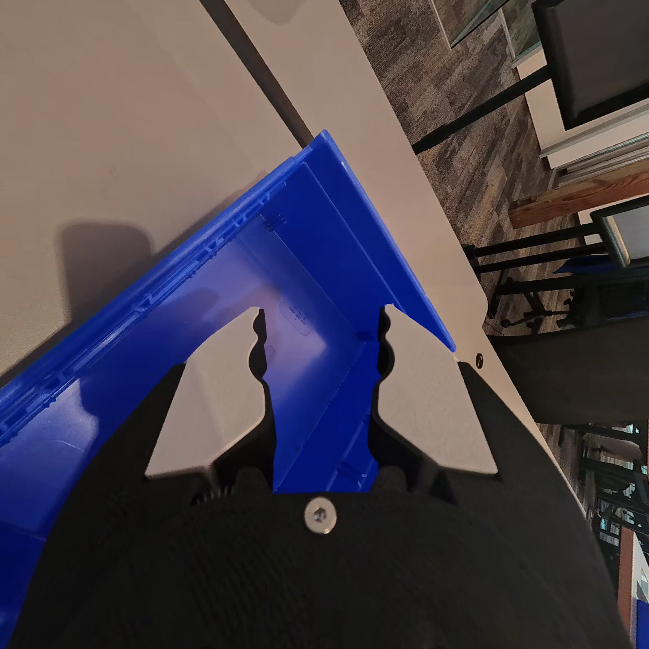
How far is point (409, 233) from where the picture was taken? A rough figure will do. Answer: Approximately 39 centimeters.
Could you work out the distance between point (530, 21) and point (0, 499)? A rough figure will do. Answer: Approximately 467 centimeters.
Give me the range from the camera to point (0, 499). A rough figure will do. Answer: Approximately 15 centimeters.
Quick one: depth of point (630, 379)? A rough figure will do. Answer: Approximately 77 centimeters.
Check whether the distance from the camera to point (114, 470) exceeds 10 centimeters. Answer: No.
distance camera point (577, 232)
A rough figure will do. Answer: Approximately 59 centimeters.
